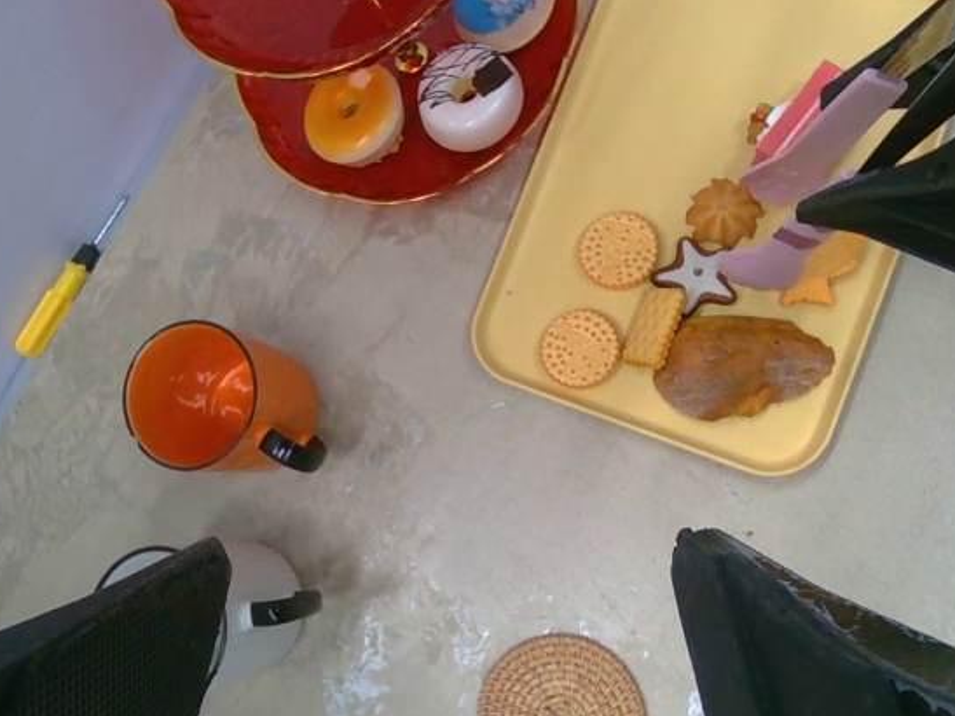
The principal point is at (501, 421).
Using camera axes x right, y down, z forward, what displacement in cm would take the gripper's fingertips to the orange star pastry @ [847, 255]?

(20.5, -11.9, 27.7)

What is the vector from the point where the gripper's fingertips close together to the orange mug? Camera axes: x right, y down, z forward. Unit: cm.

(-17.7, -4.2, 34.4)

